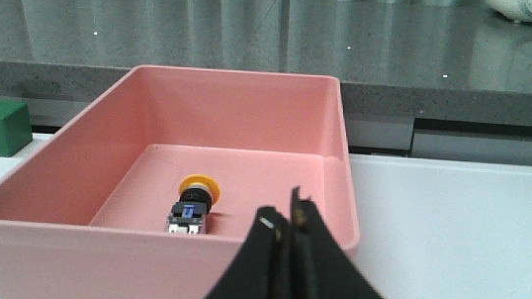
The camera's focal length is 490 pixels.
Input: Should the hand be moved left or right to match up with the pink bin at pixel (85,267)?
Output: left
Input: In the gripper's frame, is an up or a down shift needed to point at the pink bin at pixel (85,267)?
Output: down
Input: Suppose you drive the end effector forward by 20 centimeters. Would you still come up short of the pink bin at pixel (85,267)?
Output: nope
